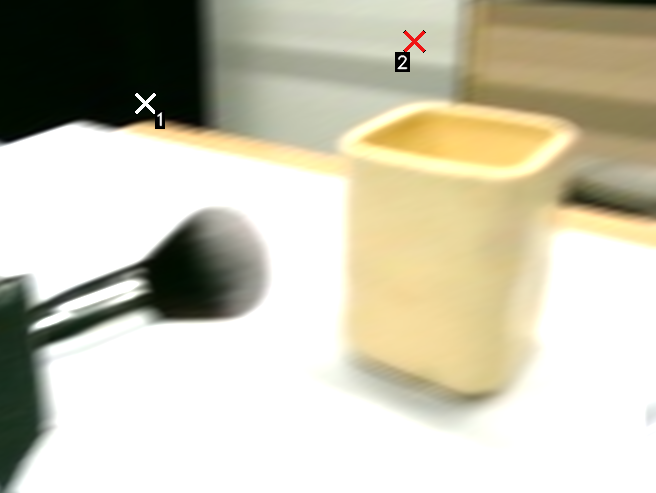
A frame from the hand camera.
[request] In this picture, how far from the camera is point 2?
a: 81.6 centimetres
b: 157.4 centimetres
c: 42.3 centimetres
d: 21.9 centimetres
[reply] b
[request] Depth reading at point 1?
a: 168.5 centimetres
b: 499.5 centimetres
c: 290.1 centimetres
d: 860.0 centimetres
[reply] a
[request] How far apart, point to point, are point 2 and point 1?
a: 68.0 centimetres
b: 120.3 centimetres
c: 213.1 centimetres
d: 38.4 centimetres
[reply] a
